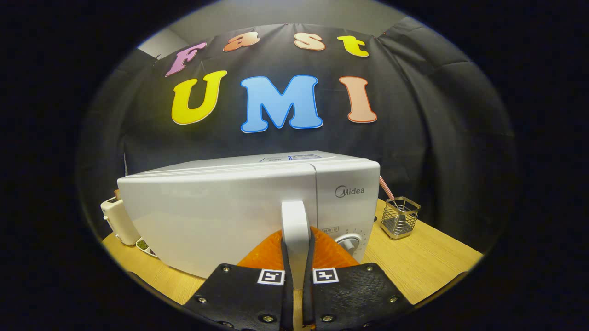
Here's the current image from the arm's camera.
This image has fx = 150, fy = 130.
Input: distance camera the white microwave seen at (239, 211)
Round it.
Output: Approximately 0.13 m.
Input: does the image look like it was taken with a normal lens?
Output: no, it has a strong fisheye look with a round view and black corners.
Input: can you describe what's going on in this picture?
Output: a gripper with black fingers and square printed markers is at the handle of a white midea microwave on a light wooden table. behind it hangs a dark cloth with colorful letters spelling "fast umi". there's a metal mesh holder on the right and something white and rounded on the left.
